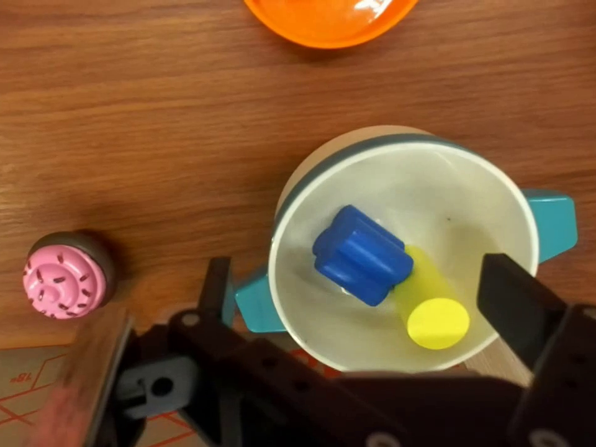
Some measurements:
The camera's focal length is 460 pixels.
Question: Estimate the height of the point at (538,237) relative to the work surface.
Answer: 6.2cm.

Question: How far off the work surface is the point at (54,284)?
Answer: 4.8cm.

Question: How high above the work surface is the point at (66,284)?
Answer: 4.7cm.

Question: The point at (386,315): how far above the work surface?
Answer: 3.8cm.

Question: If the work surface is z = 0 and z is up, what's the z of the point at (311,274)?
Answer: 3.1cm.

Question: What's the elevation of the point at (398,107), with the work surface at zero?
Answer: 0.0cm.

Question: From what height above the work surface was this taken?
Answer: 24.7cm.

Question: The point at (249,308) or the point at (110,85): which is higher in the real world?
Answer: The point at (249,308).

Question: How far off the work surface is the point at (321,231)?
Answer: 1.6cm.

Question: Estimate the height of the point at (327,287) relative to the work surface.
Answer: 2.8cm.

